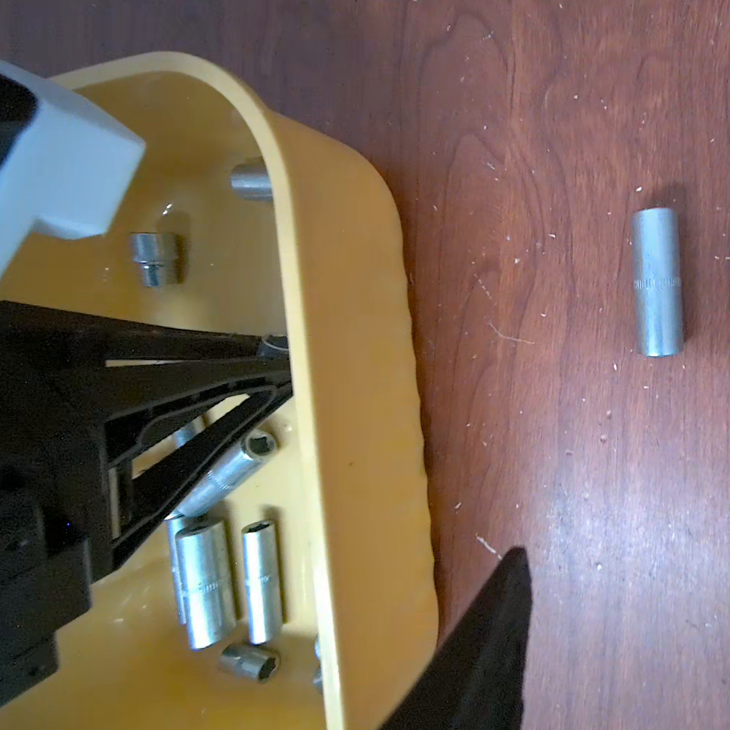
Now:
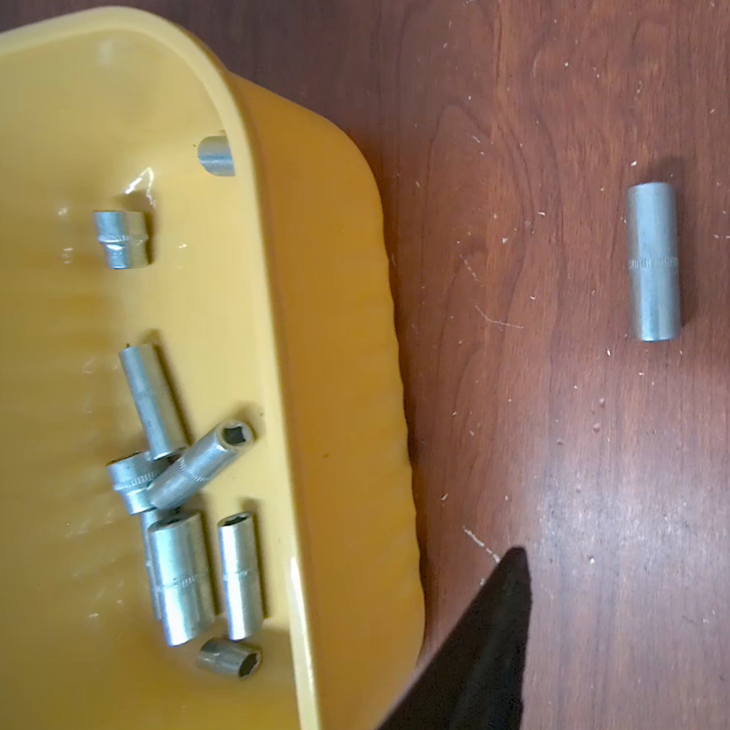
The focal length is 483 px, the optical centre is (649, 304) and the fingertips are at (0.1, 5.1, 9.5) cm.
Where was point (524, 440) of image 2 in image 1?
[534, 450]
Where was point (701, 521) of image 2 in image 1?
[704, 528]
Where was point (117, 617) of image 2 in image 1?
[142, 621]
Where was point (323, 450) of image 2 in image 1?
[349, 460]
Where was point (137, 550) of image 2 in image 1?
[164, 556]
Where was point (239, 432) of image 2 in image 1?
[264, 442]
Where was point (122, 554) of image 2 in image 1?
[149, 561]
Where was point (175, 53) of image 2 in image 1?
[218, 91]
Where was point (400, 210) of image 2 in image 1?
[418, 232]
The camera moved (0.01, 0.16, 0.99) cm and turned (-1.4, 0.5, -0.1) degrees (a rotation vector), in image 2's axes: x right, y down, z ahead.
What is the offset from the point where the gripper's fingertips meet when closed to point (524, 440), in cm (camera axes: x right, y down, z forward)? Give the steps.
Match in image 1: (534, 450)
Lens distortion: small
Without the rotation = (534, 450) rotated by (1.4, -0.5, 0.1) degrees = (530, 437)
Parallax in x = 530 - 524 = 6 px, too small to triangulate
Depth ≈ 18.2 cm
Right of the camera ≈ -4.7 cm
Down from the camera ≈ 4.8 cm
From the fingertips = (right, down, depth) - fingertips = (-4.7, 4.8, 18.2) - (0.1, 5.1, 9.5) = (-4.8, -0.3, 8.7) cm
Would closing now pinch that exact spot? no
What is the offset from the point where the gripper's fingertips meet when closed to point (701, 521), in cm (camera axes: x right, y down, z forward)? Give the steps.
Match in image 1: (704, 528)
Lens distortion: small
Without the rotation = (704, 528) rotated by (1.4, -0.5, 0.1) degrees = (699, 514)
Parallax in y = 514 - 521 = -7 px, too small to triangulate
Depth ≈ 17.0 cm
Right of the camera ≈ 1.9 cm
Down from the camera ≈ 7.1 cm
From the fingertips = (right, down, depth) - fingertips = (1.9, 7.1, 17.0) - (0.1, 5.1, 9.5) = (1.8, 2.0, 7.5) cm
Would closing now pinch that exact spot? no
